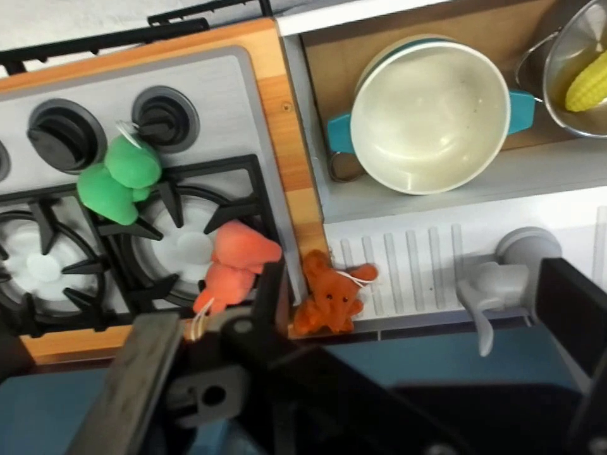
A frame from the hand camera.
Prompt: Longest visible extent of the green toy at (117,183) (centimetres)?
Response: 6.1 centimetres

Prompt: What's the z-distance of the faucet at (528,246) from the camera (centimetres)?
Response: 35.9 centimetres

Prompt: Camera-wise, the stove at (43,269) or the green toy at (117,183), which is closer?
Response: the green toy

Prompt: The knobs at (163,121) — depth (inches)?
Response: 12.7 inches

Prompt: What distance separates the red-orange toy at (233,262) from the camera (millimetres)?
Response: 337 millimetres

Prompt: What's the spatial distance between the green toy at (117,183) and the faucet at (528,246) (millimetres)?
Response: 307 millimetres

